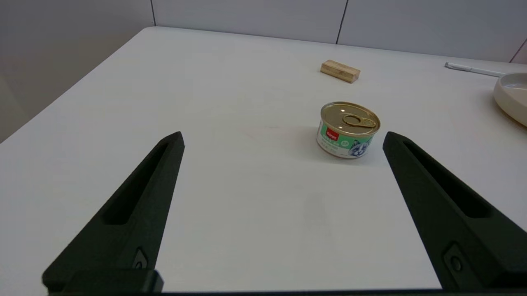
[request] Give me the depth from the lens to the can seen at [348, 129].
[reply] About 29 cm.
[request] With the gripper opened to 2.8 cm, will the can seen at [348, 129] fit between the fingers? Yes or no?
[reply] No.
